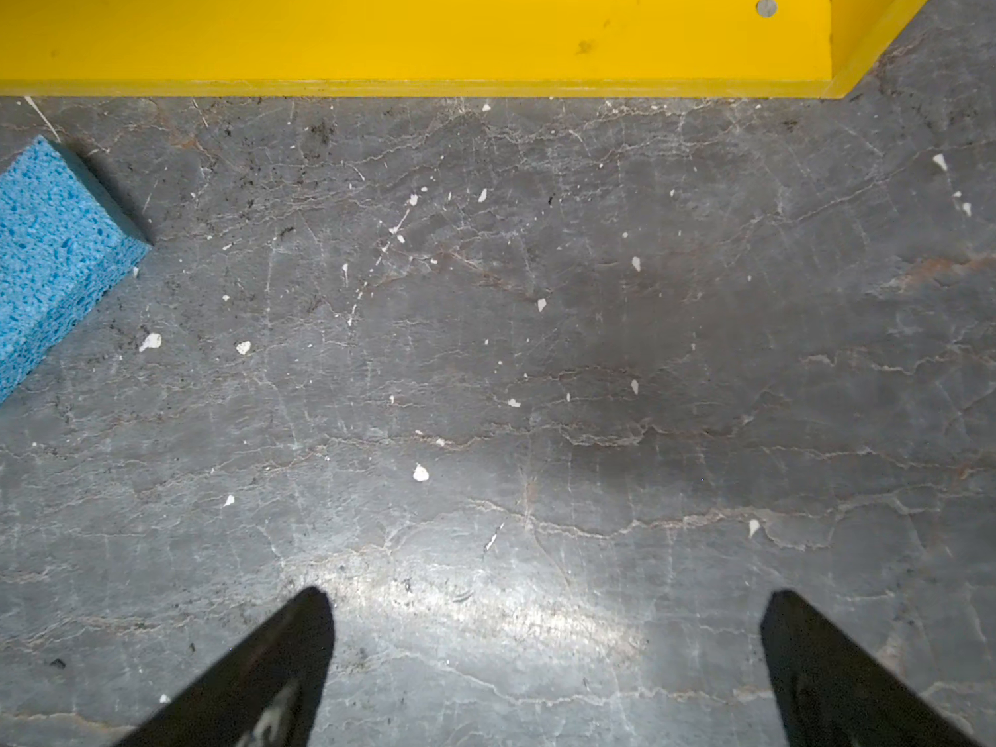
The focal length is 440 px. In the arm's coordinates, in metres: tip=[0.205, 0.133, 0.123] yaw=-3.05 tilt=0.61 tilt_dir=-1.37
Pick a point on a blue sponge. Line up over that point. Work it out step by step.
Blue sponge: pixel (42, 248)
Where the gripper would land: (576, 508)
Error right in the picture ≈ -0.271 m
Error up in the picture ≈ 0.117 m
Picture right, in the arm's axes = (cos(yaw), sin(yaw)) = (cos(-3.05), sin(-3.05)) = (-0.996, -0.091)
Picture up, in the arm's axes = (-sin(yaw), cos(yaw)) = (0.091, -0.996)
Move = error right × picture right + error up × picture up = -0.271 × (-0.996, -0.091) + 0.117 × (0.091, -0.996) = (0.281, -0.092) m
New position = tip + move = (0.205, 0.133) + (0.281, -0.092) = (0.486, 0.041) m
Length of the move = √(0.281² + (-0.092)²) = 0.296 m
Lined up before moving (within 0.02 m)? 0.296 ≥ 0.02, so no
